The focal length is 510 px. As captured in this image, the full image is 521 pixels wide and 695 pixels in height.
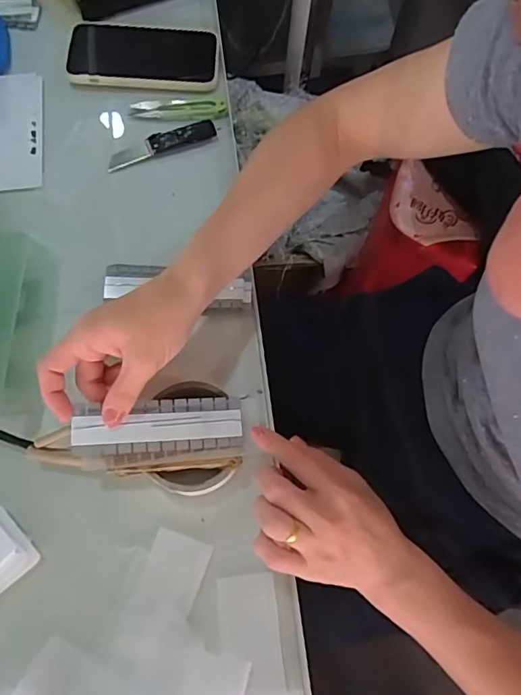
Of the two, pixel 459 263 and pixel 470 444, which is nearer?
pixel 470 444

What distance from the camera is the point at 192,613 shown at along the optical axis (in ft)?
1.266

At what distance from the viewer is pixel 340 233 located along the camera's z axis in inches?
42.33

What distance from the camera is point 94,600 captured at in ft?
1.294

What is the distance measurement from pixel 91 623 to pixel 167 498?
0.342 feet

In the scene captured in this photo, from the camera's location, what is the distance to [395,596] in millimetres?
368

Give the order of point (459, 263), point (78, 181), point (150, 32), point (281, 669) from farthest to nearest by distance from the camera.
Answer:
point (459, 263) → point (150, 32) → point (78, 181) → point (281, 669)

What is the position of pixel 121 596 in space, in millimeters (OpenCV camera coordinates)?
(-107, 190, 394)

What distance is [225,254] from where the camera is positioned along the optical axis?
393mm

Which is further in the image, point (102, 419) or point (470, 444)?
point (470, 444)

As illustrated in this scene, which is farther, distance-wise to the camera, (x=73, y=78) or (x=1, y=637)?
(x=73, y=78)

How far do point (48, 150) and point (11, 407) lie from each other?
10.64 inches

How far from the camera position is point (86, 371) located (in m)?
0.386

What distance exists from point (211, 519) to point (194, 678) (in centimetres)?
10.9

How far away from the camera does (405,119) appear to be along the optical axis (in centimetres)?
39.9

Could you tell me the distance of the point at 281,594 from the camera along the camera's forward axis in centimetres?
40.2

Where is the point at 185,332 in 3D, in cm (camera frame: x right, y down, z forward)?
(-5.6, -1.1, 38.1)

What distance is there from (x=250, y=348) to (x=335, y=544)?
0.188 metres

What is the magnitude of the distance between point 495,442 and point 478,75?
0.260 m

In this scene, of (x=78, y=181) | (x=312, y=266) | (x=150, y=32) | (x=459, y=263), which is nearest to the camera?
(x=78, y=181)

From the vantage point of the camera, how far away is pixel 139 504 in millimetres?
417

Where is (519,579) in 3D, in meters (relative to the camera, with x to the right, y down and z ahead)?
(0.240, 0.215, 0.476)

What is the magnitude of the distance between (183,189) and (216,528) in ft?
1.089
